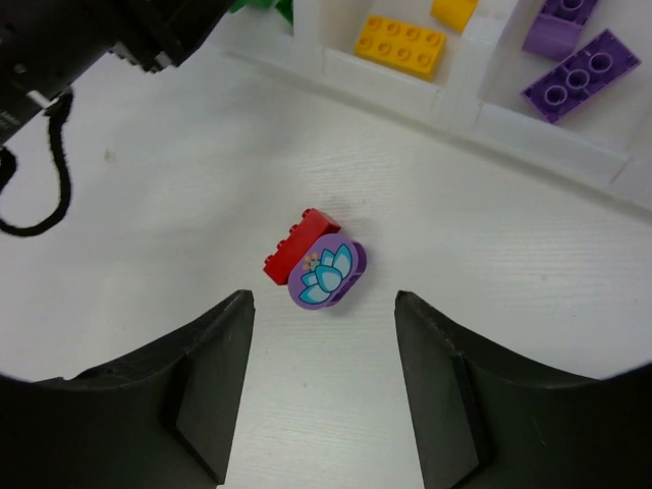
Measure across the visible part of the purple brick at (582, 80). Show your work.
True span ≈ 3.0 cm
Endpoints: (566, 58), (593, 95)
Span in pixels = √((593 - 566)² + (95 - 58)²) = 46 px
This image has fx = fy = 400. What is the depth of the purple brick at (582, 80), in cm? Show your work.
Distance = focal length · true span / span in pixels = 400 · 3.0 / 46 = 26.1 cm
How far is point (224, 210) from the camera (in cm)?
36.3
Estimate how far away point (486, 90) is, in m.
0.248
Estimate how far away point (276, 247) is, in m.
0.344
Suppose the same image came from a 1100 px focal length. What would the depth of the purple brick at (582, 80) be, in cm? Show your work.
Distance = focal length · true span / span in pixels = 1100 · 3.0 / 46 = 71.7 cm
